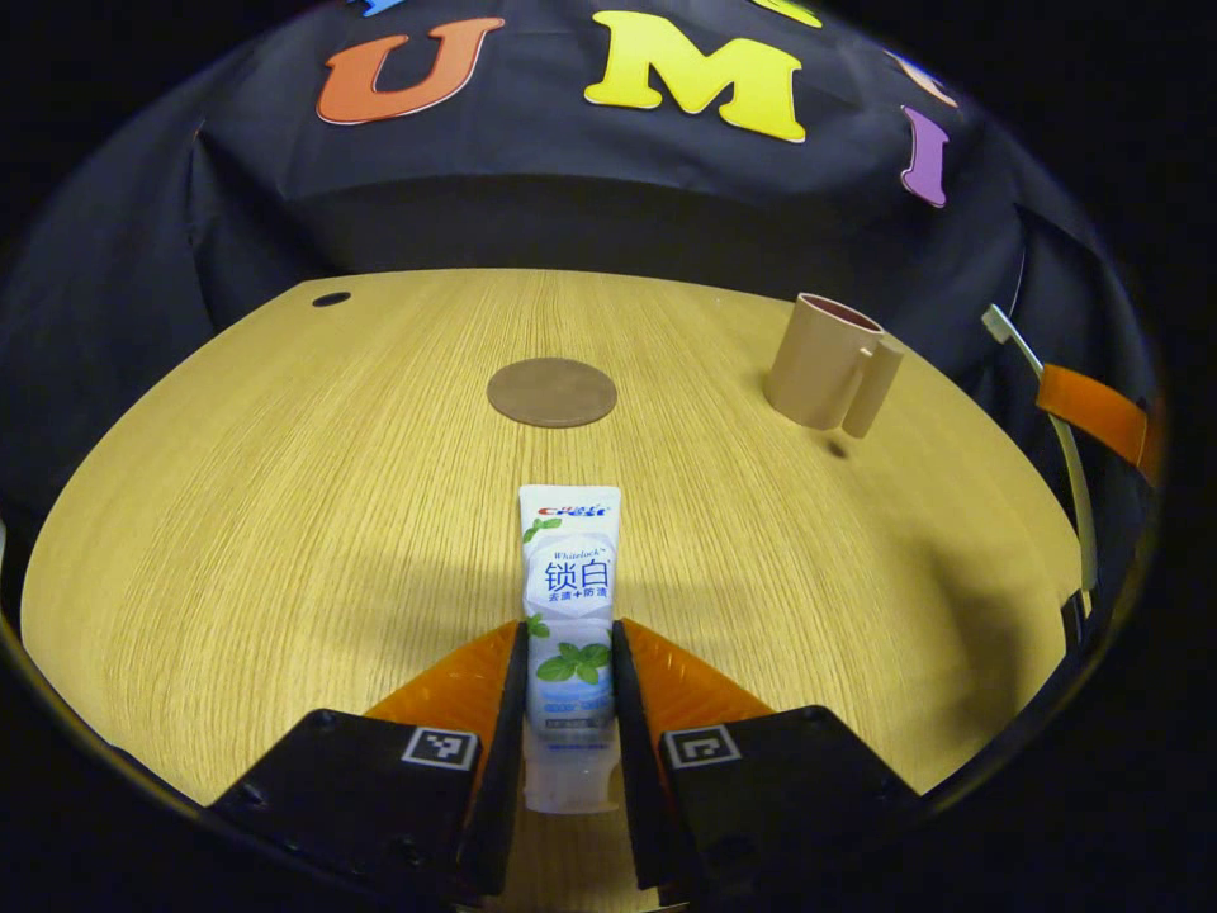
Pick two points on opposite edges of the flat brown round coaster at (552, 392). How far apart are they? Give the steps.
Physical span ≈ 9.6 cm
Edge pixels: (486, 392), (616, 392)
Span in pixels = 616 - 486 = 130 px
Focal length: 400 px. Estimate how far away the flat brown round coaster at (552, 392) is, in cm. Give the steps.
Distance from the camera = focal length · physical span / span in pixels = 400 · 9.6 / 130 = 29.5 cm
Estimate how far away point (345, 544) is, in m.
0.17
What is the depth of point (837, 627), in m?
0.16
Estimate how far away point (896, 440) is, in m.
0.29
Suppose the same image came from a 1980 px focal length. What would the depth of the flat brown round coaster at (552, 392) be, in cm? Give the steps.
Distance from the camera = focal length · physical span / span in pixels = 1980 · 9.6 / 130 = 146.2 cm
